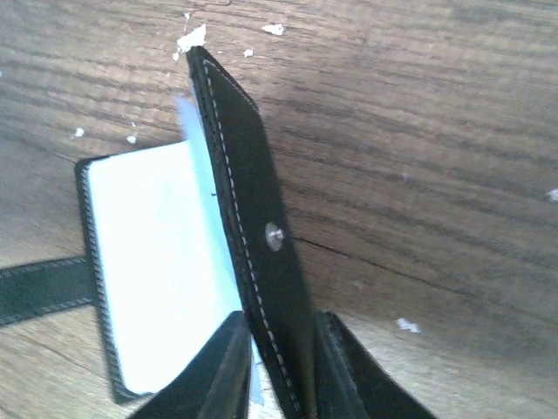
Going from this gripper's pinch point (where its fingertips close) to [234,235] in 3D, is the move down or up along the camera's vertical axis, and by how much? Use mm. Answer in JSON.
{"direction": "up", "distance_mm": 28}

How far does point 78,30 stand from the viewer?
0.187m

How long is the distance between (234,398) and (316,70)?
14.2 cm

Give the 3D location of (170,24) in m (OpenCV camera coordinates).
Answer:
(-0.055, -0.096, 0.175)

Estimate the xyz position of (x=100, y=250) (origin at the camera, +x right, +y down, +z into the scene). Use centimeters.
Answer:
(-7.4, 1.7, 14.2)

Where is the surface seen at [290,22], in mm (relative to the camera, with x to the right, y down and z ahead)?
(6, -89, 161)

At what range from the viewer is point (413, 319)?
0.464 feet

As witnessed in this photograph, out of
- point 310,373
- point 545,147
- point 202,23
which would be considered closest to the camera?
point 310,373

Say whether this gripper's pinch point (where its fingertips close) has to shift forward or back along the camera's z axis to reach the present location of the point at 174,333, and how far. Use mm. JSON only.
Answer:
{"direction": "forward", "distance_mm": 42}

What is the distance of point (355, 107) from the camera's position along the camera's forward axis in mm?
152

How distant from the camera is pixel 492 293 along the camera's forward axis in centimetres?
13.6

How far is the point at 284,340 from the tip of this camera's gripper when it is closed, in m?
0.007

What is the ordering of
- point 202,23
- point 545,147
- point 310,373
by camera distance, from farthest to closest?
point 202,23
point 545,147
point 310,373

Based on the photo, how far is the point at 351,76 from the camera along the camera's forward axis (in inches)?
6.04

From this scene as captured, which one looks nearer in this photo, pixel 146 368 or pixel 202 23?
pixel 146 368

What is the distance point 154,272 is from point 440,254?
11.9 centimetres

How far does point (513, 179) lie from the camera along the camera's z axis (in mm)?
137

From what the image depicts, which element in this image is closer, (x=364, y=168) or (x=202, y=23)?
(x=364, y=168)

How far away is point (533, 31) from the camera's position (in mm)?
139

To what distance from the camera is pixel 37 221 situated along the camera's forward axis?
0.185 metres

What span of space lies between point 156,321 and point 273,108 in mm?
107

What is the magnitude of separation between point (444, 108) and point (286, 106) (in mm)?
69

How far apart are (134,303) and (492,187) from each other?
0.506 feet

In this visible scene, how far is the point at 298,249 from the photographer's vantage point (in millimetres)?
153

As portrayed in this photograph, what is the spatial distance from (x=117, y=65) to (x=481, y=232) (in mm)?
195

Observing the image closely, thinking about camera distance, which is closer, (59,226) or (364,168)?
(364,168)

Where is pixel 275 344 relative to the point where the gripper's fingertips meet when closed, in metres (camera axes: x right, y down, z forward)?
(-0.002, -0.002, -0.013)
